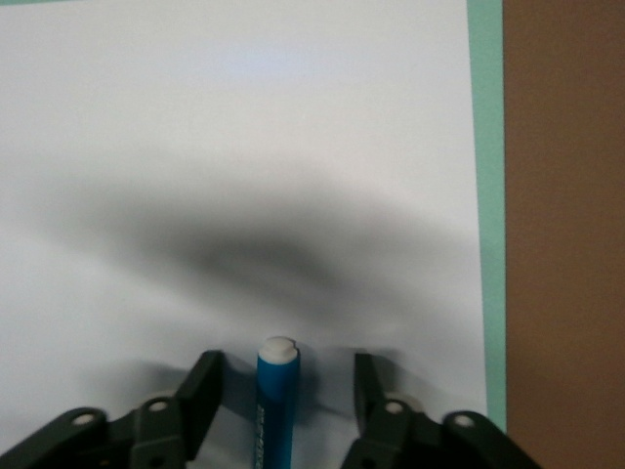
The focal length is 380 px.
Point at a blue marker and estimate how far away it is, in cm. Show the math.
Location: (278, 356)
Edge pixels: (257, 402), (295, 403)
Size in the image = √((295 − 257)² + (403 − 402)²) = 38 px
True size ≈ 1.5 cm
Distance from the camera = focal length × true size / size in the image = 380 × 1.5 / 38 = 15.0 cm
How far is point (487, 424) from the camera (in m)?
0.105
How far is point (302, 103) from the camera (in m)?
0.146
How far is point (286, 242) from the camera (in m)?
0.152
